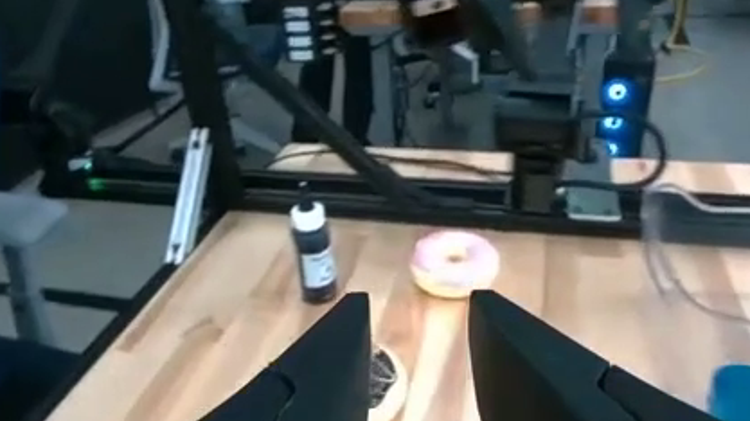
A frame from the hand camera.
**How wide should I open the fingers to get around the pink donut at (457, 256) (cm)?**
8.1 centimeters.

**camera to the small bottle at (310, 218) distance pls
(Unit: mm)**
506 millimeters.

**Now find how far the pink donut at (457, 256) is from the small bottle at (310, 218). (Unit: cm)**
14.7 centimeters.

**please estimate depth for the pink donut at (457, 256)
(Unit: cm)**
55.4 centimeters.

